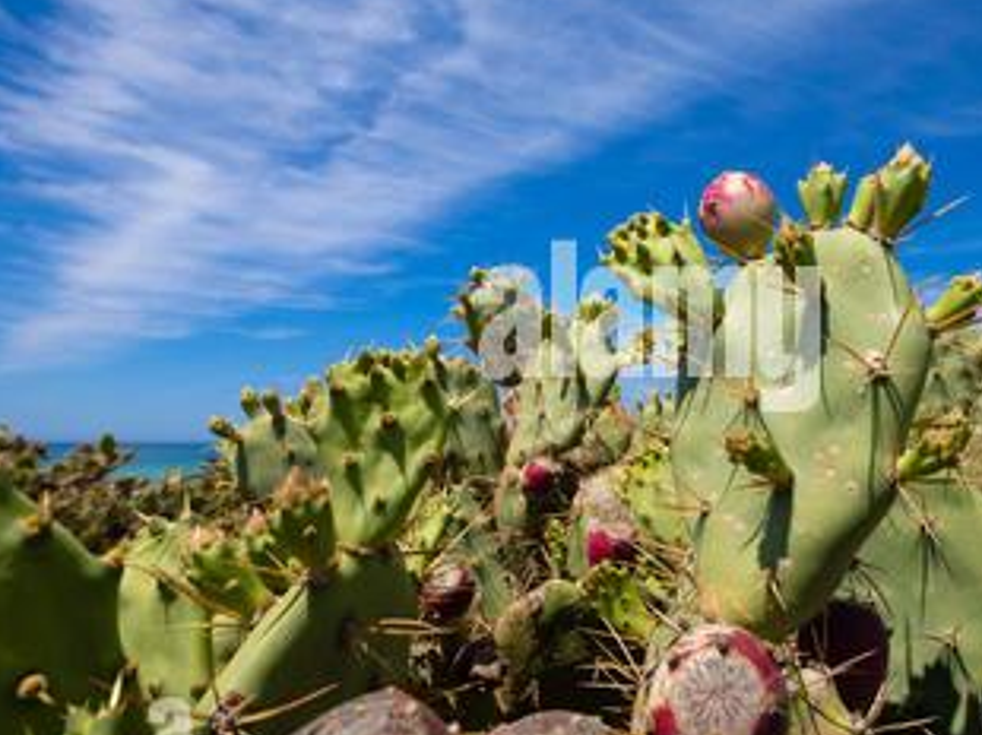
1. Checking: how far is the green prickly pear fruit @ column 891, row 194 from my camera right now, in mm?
Approximately 456 mm.
